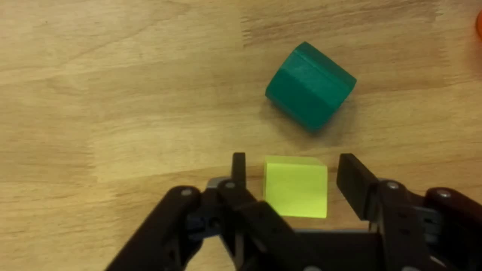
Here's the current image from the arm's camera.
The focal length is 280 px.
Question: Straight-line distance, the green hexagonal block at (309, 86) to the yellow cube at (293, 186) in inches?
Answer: 2.2 inches

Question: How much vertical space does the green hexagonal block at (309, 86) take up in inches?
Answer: 1.5 inches

